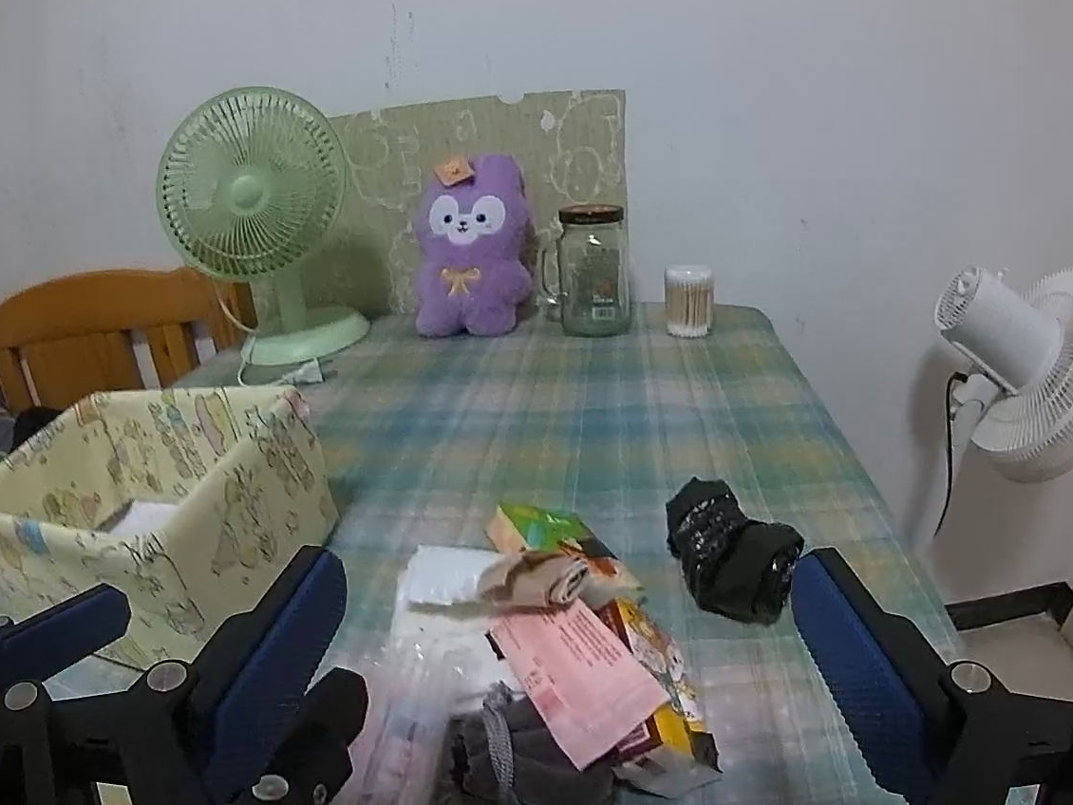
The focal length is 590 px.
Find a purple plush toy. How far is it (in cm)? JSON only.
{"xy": [469, 229], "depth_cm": 65.0}
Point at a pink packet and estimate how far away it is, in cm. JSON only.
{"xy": [585, 683], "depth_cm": 18.6}
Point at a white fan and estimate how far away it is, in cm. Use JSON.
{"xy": [1055, 349], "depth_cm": 51.7}
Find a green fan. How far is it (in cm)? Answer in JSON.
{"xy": [253, 169], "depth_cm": 51.4}
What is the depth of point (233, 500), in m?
0.241
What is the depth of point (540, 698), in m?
0.189
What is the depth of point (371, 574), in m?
0.314
